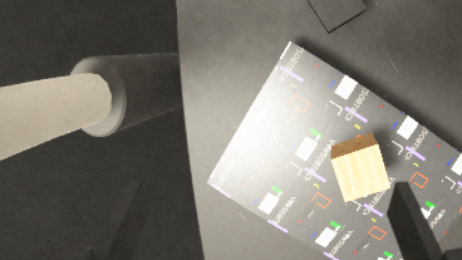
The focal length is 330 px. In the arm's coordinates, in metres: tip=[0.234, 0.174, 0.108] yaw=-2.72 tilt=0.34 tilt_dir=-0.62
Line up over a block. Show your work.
Block: pixel (359, 167)
Where the gripper would land: (307, 105)
Gap right in the image ≈ 0.044 m
Gap up in the image ≈ -0.041 m
Image right, in the arm's axes = (cos(yaw), sin(yaw)) = (cos(-2.72), sin(-2.72)) = (-0.912, -0.409)
Image up, in the arm's axes = (-sin(yaw), cos(yaw)) = (0.409, -0.912)
Move = gap right * image right + gap up * image up = 0.044 * (-0.912, -0.409) + (-0.041) * (0.409, -0.912) = (-0.057, 0.019) m
Goal = tip + move = (0.234, 0.174) + (-0.057, 0.019) = (0.177, 0.193) m
Distance to move = sqrt((-0.057)^2 + 0.019^2) = 0.060 m
Lined up before the move (within 0.02 m)? 0.060 >= 0.02, so no
